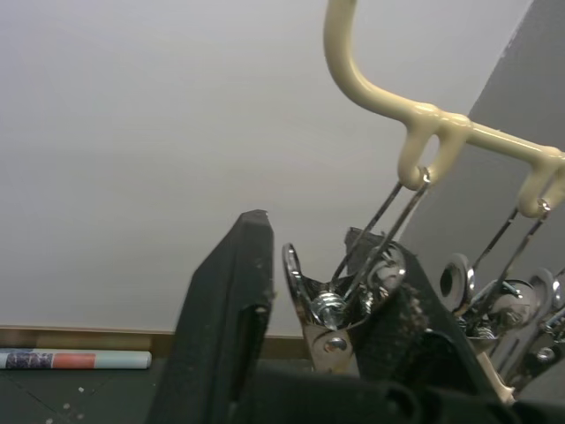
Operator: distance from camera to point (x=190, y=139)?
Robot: 59.9 centimetres
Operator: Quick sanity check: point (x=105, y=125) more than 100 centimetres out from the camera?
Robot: no
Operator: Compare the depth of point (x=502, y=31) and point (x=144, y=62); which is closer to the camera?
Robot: point (x=144, y=62)
